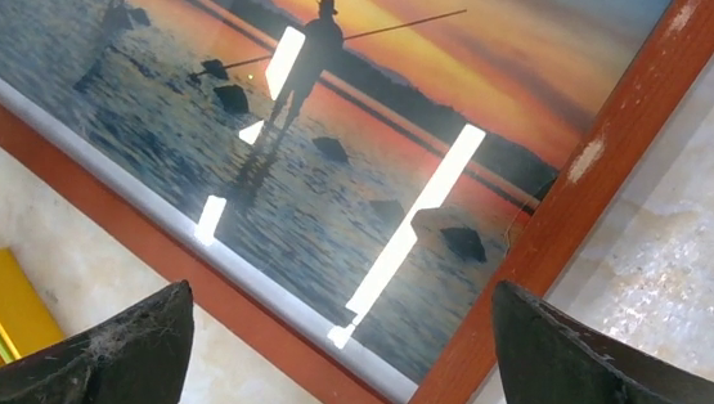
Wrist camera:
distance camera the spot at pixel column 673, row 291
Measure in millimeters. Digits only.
218

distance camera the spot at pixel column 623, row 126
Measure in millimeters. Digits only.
212

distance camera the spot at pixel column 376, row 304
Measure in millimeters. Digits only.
265

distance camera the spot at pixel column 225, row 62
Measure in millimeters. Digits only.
277

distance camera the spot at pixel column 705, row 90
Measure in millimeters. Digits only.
209

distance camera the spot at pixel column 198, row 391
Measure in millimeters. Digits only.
310

